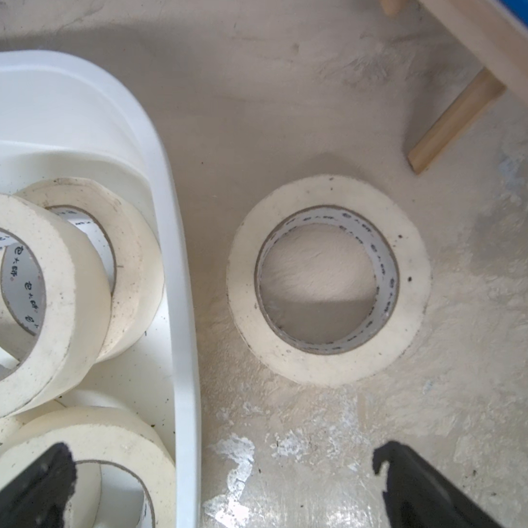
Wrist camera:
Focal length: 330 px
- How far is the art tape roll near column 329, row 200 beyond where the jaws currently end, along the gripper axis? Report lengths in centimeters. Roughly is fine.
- The along-axis distance from the fingertips to the art tape roll near column 329, row 200 works out to 13 centimeters.
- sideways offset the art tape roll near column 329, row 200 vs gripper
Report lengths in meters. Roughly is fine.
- The sideways correction needed to align the end effector with the art tape roll near column 329, row 200 is 0.06 meters right.
